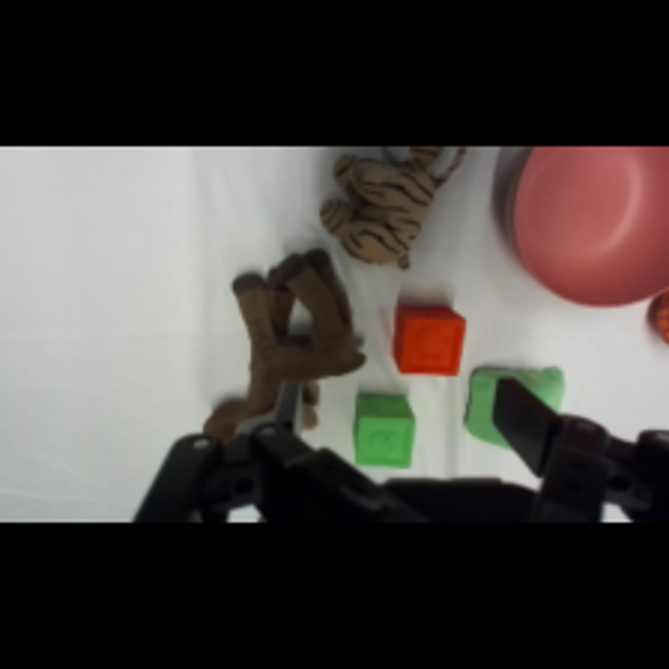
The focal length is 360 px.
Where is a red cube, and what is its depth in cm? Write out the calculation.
Location: (428, 338)
Edges: (395, 338), (464, 338)
Size in pixels = 464 - 395 = 69 px
Real size ≈ 6.3 cm
Distance = focal length * real size / size in pixels = 360 * 6.3 / 69 = 32.9 cm
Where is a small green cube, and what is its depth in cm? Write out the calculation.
Location: (383, 428)
Edges: (383, 392), (383, 464)
Size in pixels = 464 - 392 = 72 px
Real size ≈ 7.5 cm
Distance = focal length * real size / size in pixels = 360 * 7.5 / 72 = 37.5 cm
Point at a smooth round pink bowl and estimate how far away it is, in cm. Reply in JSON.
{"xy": [595, 222], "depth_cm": 34.7}
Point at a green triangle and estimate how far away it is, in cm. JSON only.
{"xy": [482, 404], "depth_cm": 38.4}
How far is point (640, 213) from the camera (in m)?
0.34
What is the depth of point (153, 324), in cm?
38.5
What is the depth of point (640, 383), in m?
0.40
